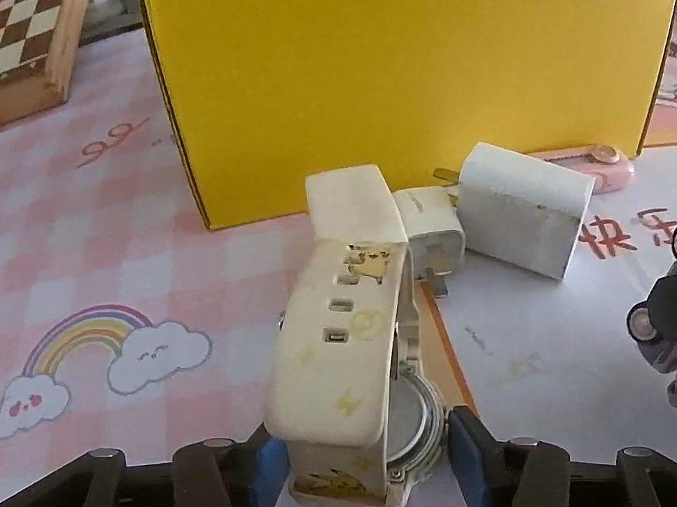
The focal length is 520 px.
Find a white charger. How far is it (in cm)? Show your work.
Location: (521, 212)
Opposite edges: (457, 187), (580, 231)
Size in the image = √((580 − 457)² + (231 − 187)²) = 131 px
Physical size ≈ 5.1 cm
Depth = focal length × physical size / size in the image = 520 × 5.1 / 131 = 20.2 cm
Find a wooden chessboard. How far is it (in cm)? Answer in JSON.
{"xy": [22, 14], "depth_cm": 34.1}
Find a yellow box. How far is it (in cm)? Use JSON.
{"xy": [409, 76], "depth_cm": 20.3}
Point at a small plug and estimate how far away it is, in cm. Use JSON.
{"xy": [433, 229], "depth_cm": 19.6}
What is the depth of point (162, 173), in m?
0.278
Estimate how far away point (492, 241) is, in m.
0.211
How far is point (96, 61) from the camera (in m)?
0.420
